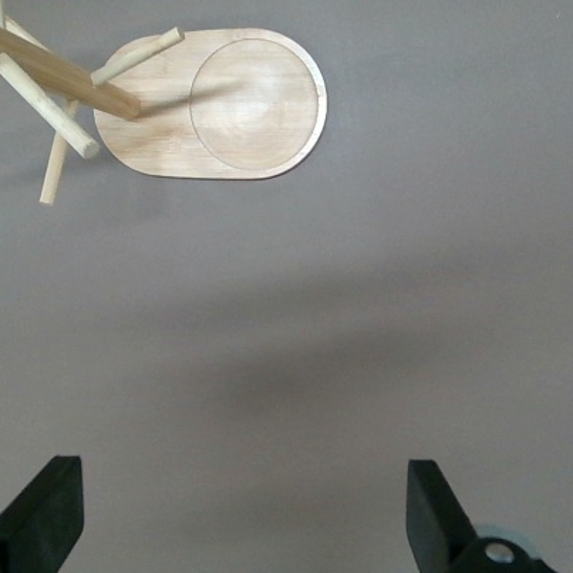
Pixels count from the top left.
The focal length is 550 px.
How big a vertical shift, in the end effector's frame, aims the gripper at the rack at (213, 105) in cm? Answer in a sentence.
Shift 17.4 cm up to line up.

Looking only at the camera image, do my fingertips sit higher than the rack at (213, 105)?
No.

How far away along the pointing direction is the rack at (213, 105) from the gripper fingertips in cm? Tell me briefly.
Something like 36.2 cm.

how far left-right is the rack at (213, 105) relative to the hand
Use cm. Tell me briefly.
For the rack at (213, 105): 5.3 cm left.

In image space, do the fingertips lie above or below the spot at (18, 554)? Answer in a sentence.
The fingertips appear above the spot at (18, 554) in the photo.

